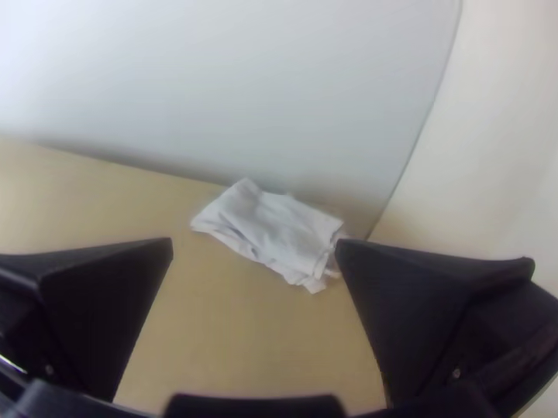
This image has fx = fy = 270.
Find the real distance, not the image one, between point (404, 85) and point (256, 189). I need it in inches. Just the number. 21.5
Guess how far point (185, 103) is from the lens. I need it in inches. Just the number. 26.8
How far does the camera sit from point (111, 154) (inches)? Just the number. 29.9
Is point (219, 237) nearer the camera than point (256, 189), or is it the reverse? point (219, 237)
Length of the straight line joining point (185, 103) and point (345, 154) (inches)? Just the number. 20.0
